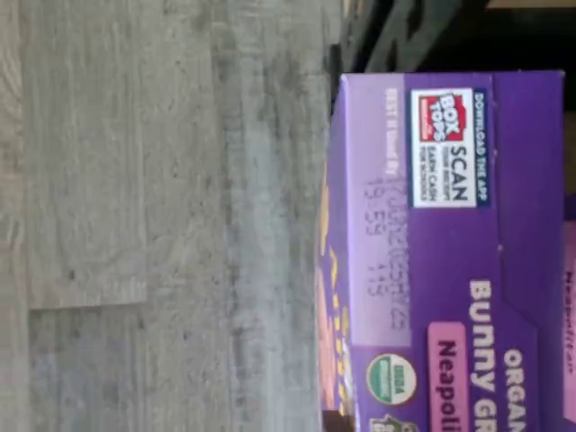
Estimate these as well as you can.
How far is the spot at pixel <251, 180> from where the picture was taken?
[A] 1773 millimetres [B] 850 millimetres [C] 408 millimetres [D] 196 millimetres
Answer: C
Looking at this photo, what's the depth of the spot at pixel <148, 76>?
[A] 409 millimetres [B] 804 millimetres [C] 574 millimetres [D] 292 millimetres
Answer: A
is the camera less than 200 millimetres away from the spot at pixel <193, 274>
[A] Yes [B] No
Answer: B
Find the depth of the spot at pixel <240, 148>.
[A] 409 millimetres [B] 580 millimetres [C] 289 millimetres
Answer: A
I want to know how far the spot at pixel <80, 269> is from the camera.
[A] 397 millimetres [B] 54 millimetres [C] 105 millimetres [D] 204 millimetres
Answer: A
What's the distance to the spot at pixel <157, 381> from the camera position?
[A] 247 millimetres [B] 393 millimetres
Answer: B
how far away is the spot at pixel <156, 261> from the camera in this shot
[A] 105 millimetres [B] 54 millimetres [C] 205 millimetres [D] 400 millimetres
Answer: D
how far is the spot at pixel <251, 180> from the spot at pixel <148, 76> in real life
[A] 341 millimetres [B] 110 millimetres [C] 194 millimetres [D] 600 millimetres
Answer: B
